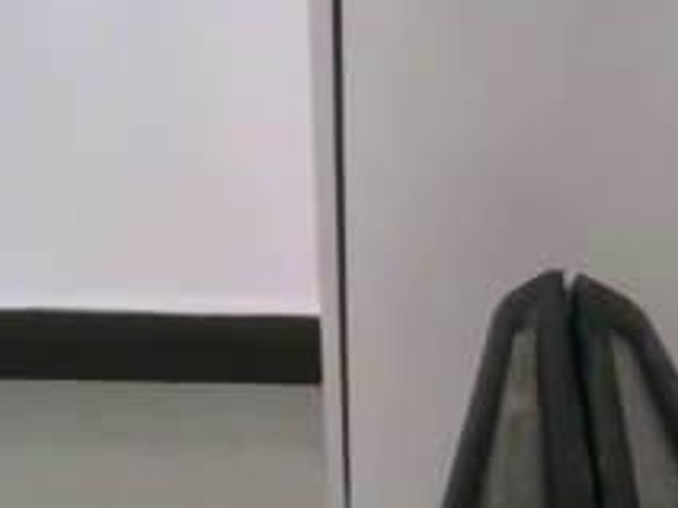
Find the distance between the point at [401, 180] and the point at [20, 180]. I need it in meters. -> About 0.32 m
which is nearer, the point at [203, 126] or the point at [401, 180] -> The point at [401, 180]
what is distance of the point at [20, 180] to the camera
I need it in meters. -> About 0.62 m
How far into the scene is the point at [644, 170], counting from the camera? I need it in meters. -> About 0.36 m
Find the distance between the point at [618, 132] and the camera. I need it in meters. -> About 0.35 m
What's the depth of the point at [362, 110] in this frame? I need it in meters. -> About 0.35 m
